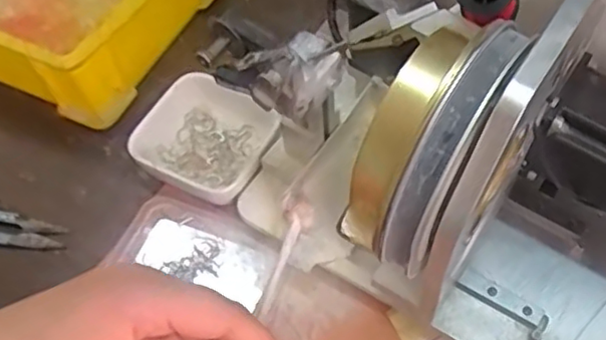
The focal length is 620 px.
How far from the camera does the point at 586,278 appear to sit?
37.8cm

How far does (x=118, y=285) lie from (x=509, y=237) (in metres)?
0.246

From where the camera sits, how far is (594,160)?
1.060 ft

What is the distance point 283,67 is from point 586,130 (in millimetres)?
165

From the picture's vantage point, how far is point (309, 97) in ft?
1.165

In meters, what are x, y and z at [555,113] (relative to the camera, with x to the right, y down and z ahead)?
(0.137, -0.031, 0.323)

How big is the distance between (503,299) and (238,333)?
17.5cm

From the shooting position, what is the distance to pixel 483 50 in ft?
0.793

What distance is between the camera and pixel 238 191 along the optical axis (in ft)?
1.417

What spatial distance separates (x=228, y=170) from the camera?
1.501 ft

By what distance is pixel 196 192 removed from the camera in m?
0.432

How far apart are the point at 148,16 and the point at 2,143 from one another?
0.451 ft

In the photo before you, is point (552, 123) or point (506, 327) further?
point (506, 327)

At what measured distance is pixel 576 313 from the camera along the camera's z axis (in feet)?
1.195

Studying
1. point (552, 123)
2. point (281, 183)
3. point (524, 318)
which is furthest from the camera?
point (281, 183)

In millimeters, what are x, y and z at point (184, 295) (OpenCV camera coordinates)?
(-50, 55, 280)

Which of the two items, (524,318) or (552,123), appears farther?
(524,318)

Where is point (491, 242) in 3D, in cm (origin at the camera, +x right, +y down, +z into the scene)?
(12.5, 4.8, 39.6)

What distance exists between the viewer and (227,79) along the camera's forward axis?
0.376 metres

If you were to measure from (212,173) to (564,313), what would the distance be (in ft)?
0.850

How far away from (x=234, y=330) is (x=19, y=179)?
0.856 feet

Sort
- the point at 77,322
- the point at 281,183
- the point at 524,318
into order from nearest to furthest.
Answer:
the point at 77,322
the point at 524,318
the point at 281,183
